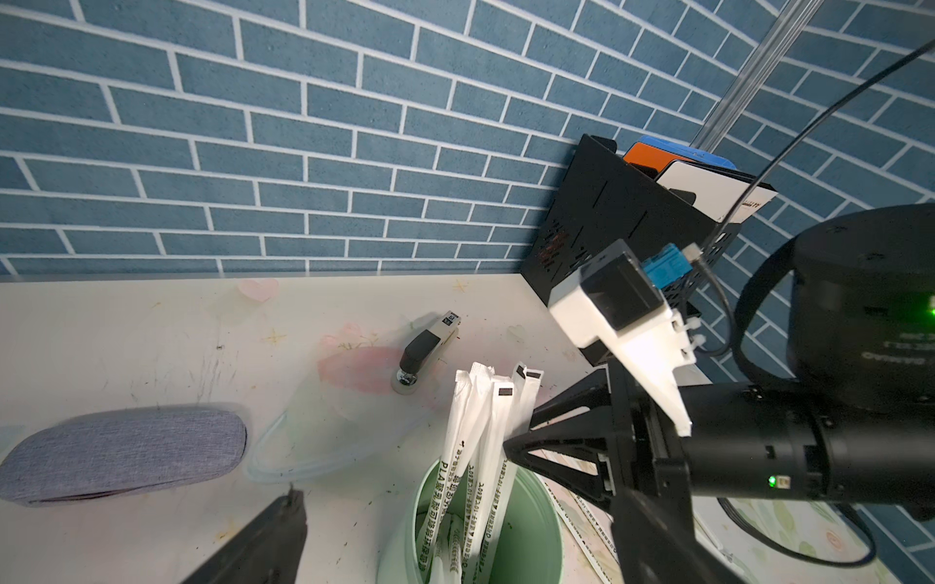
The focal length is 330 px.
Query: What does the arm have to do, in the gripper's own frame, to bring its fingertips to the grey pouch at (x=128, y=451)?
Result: Left by 282 mm / down by 137 mm / forward by 138 mm
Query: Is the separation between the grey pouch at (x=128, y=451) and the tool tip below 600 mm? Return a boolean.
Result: True
